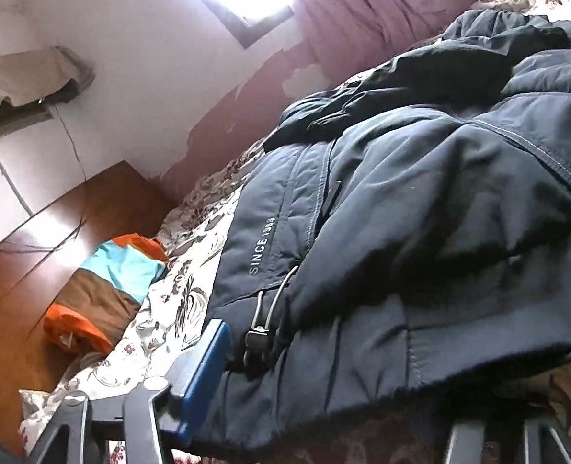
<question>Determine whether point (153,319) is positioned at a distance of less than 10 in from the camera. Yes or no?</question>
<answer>No.</answer>
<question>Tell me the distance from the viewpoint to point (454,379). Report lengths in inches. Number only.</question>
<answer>2.3</answer>
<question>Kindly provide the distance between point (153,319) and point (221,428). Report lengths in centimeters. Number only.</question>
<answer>49.9</answer>
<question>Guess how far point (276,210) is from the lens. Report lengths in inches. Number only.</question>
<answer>8.2</answer>
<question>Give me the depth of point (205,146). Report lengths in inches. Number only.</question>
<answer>53.9</answer>
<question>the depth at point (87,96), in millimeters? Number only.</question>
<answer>1219</answer>
